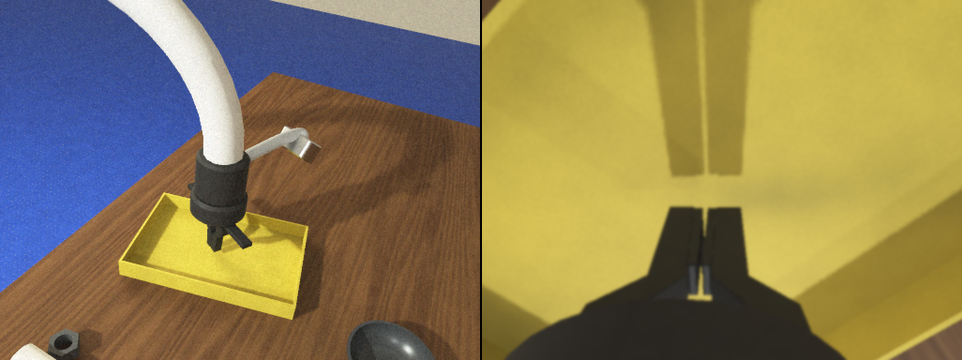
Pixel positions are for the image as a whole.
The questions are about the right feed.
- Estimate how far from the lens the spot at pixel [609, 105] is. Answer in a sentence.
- It's about 138 millimeters away.
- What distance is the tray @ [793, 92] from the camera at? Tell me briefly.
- Estimated at 134 millimeters.
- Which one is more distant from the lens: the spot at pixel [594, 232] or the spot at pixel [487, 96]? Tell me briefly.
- The spot at pixel [594, 232], I'd say.
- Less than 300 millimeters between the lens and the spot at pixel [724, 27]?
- yes
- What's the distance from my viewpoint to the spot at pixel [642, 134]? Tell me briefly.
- Around 142 millimeters.
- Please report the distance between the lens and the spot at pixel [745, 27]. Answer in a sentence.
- Its depth is about 126 millimeters.
